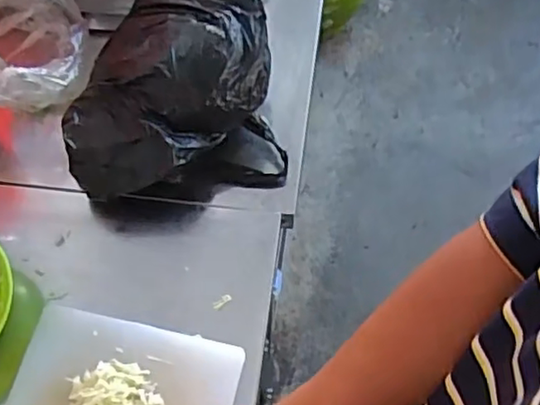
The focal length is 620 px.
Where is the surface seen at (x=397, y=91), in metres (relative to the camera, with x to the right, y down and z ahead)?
(0.338, -0.293, 1.708)

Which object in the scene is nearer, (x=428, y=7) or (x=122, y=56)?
(x=122, y=56)

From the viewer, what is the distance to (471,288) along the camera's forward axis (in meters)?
0.396

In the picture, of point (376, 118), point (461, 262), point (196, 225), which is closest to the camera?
point (461, 262)

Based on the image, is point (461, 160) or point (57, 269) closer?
point (57, 269)

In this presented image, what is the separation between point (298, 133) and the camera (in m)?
0.737

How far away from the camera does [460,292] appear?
399 millimetres

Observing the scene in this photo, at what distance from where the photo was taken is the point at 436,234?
4.920ft

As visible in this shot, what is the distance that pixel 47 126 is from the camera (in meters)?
0.740

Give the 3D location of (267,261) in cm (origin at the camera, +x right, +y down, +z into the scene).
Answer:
(-0.4, 6.1, 64.2)

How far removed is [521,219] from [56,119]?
55.0cm

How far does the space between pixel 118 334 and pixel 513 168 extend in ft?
4.118

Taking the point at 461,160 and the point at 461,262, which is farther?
the point at 461,160

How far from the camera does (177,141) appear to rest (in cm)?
62.6

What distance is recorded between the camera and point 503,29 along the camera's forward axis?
6.001 ft

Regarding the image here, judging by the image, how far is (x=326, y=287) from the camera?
144.8cm

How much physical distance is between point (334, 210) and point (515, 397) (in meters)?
1.200

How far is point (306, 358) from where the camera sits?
4.433 ft

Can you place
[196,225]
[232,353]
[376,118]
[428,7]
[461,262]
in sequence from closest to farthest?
[461,262]
[232,353]
[196,225]
[376,118]
[428,7]

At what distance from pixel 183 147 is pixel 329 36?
1233mm

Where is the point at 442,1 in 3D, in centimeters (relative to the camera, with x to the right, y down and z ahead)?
(49.2, -57.4, 186.0)

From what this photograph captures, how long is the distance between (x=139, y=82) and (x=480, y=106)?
128.0cm

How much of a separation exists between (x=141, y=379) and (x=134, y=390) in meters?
0.012
